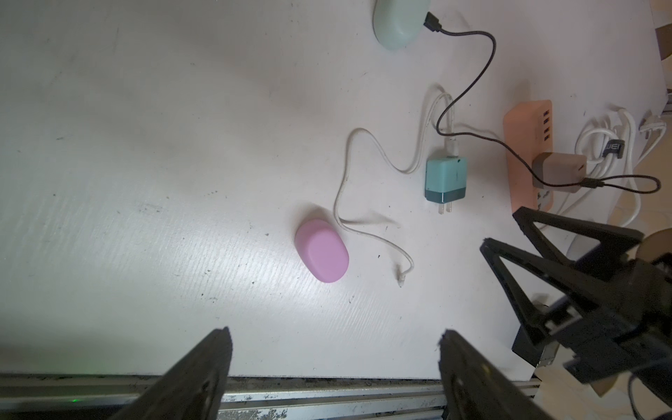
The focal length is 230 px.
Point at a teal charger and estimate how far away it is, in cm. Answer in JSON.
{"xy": [446, 169], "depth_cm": 25.1}
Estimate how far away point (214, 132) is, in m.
0.174
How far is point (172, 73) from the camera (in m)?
0.156
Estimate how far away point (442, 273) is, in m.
0.329
